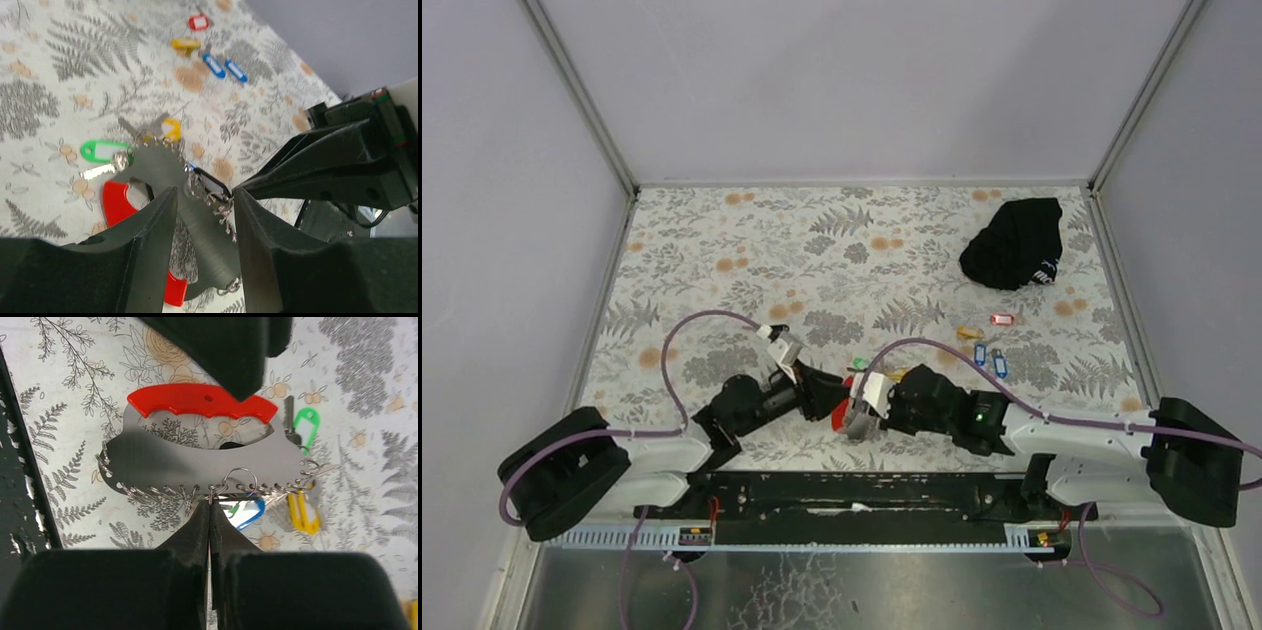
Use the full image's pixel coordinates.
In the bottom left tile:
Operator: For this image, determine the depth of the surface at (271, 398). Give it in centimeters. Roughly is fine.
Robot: Approximately 22 cm
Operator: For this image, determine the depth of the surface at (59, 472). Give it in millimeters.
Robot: Approximately 177 mm
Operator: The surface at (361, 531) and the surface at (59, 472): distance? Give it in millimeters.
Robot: Approximately 264 mm
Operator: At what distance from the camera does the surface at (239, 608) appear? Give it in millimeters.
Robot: Approximately 31 mm
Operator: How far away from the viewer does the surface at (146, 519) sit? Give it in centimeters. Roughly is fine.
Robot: Approximately 19 cm
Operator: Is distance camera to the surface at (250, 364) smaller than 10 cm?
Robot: Yes
